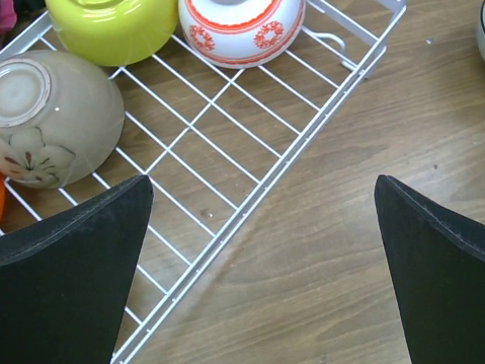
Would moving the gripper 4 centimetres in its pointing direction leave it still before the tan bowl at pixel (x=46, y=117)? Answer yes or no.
yes
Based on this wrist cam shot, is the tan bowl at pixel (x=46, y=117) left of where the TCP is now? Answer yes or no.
yes
